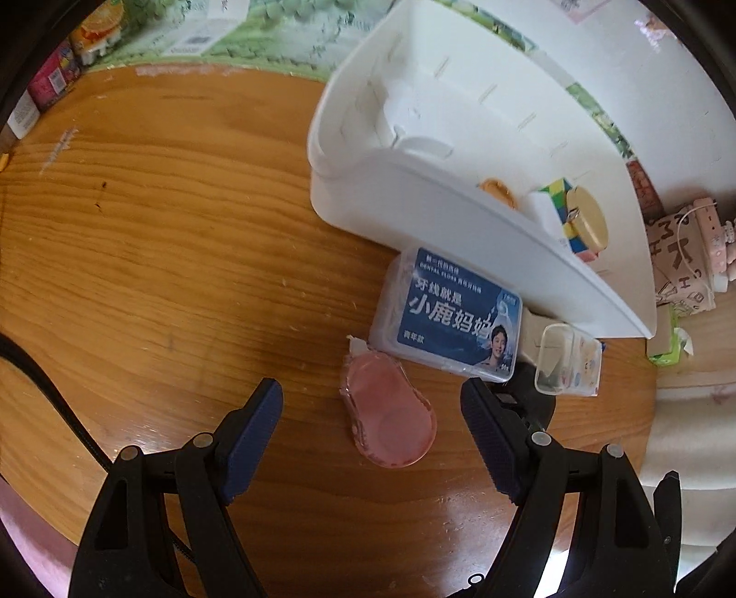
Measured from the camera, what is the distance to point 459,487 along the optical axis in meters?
0.169

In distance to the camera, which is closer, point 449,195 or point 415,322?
point 449,195

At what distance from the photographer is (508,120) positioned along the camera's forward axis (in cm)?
24.9

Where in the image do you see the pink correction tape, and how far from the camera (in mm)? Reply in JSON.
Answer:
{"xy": [389, 412], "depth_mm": 145}

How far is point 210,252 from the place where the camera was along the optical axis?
0.142m

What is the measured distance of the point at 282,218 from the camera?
15.9 centimetres

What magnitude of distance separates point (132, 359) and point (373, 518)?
0.583 ft

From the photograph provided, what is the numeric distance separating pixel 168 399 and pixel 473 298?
0.182 m

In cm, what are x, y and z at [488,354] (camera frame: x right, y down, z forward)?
(6.8, 2.7, 15.0)

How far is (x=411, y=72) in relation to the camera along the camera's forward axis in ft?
0.709

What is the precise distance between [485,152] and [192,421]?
1.034ft

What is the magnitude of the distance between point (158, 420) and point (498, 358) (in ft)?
0.660

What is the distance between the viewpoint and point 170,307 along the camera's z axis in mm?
131

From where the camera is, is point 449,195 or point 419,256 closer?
point 449,195

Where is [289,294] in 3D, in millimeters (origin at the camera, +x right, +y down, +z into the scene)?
(-44, -8, 154)

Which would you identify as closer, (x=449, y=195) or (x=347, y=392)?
(x=449, y=195)

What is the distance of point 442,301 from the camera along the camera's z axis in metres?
0.145

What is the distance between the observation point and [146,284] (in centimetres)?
12.7
